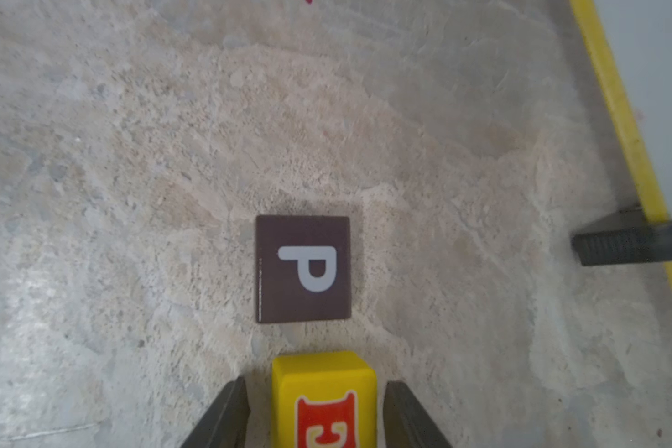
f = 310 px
Scanning this photo from top to bottom, which of the yellow cube at [325, 389] or the block at [301, 245] do you reach last?
Options: the block | the yellow cube
the yellow cube

To drag a selection box from the center of the yellow cube at [325, 389] to the center of the block at [301, 245] in top-origin pixel coordinates, would the y displacement be negative or positive?
Options: positive | negative
negative

